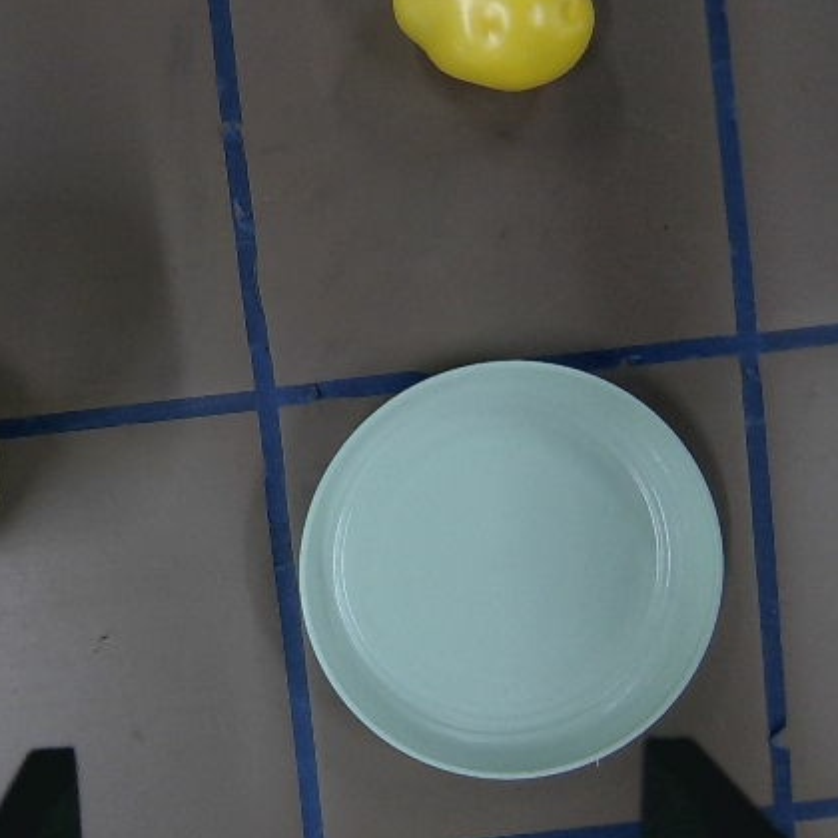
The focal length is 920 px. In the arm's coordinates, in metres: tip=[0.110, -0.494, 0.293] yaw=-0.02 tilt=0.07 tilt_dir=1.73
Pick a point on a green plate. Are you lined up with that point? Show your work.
Green plate: pixel (513, 561)
Going straight down, the gripper lands at: (321, 535)
Gap right in the picture ≈ 0.095 m
Gap up in the picture ≈ -0.016 m
Picture right, in the arm's axes = (cos(yaw), sin(yaw)) = (cos(-0.02), sin(-0.02)) = (1.000, -0.020)
Picture up, in the arm's axes = (-sin(yaw), cos(yaw)) = (0.020, 1.000)
Move = gap right × picture right + gap up × picture up = 0.095 × (1.000, -0.020) + (-0.016) × (0.020, 1.000) = (0.095, -0.018) m
Goal = tip + move = (0.110, -0.494) + (0.095, -0.018) = (0.205, -0.512) m
Distance to move = √(0.095² + (-0.018)²) = 0.097 m
Lined up (within 0.02 m)? 0.097 ≥ 0.02, so no
